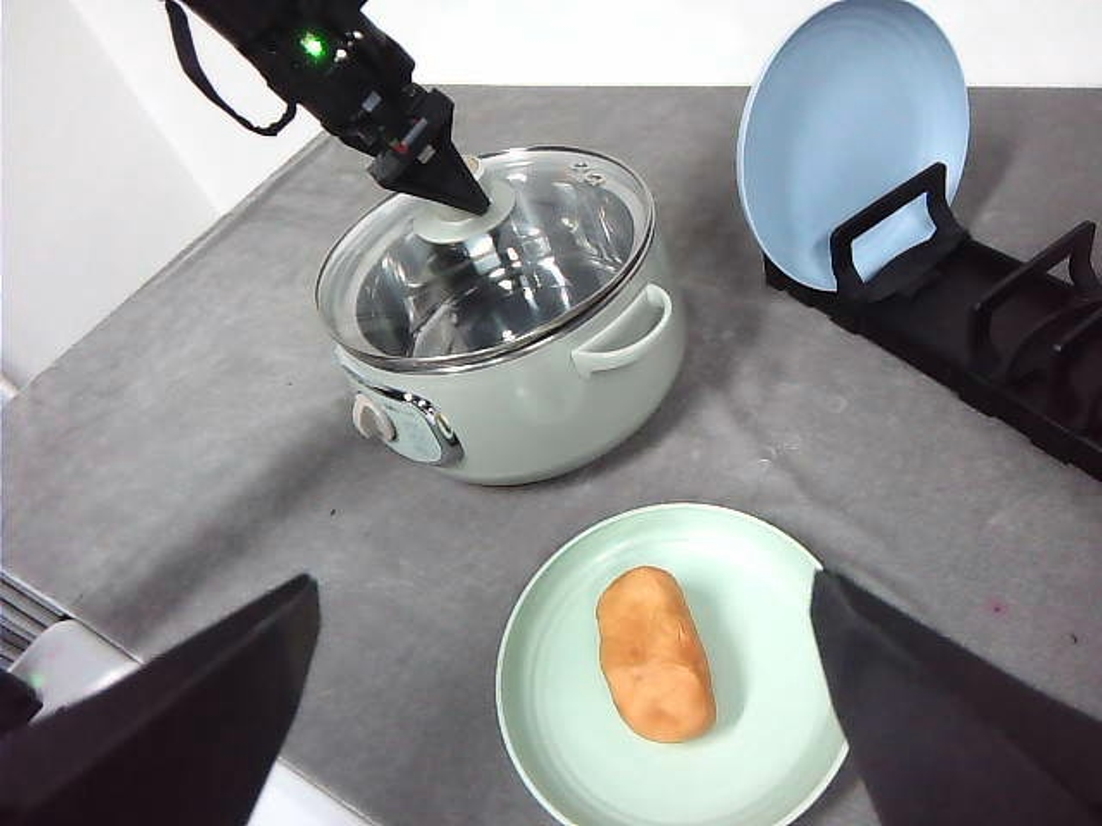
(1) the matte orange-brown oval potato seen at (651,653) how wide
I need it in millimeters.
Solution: To grasp the matte orange-brown oval potato seen at (651,653), the gripper must open about 52 millimeters.
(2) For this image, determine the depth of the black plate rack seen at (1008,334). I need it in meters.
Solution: The distance from the camera to the black plate rack seen at (1008,334) is 0.522 meters.
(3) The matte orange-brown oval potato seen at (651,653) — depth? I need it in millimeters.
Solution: The matte orange-brown oval potato seen at (651,653) lies at roughly 402 millimeters from the camera.
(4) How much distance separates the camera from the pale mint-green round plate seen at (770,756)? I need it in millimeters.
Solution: The depth of the pale mint-green round plate seen at (770,756) is 400 millimeters.
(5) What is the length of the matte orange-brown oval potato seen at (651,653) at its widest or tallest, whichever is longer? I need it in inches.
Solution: The longest side of the matte orange-brown oval potato seen at (651,653) is approximately 3.5 inches.
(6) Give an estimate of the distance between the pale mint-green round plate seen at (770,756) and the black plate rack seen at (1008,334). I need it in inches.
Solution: The distance separating the pale mint-green round plate seen at (770,756) and the black plate rack seen at (1008,334) is roughly 12.6 inches.
